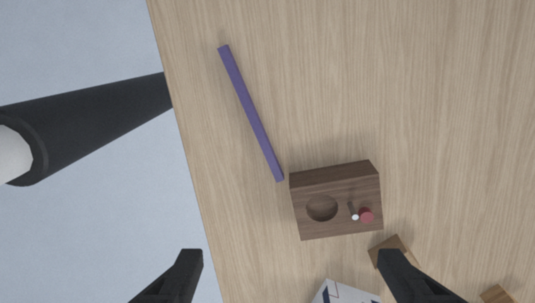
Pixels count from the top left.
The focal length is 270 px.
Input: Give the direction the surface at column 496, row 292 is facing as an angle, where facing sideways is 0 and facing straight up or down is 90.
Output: Approx. 0 deg.
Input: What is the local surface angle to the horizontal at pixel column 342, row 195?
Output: Approx. 0 deg.
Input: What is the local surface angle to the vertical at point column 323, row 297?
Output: Approx. 0 deg.
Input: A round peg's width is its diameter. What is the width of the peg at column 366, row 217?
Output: Approx. 0.013 m.
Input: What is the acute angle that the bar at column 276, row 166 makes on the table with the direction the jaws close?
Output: Approx. 68 deg.
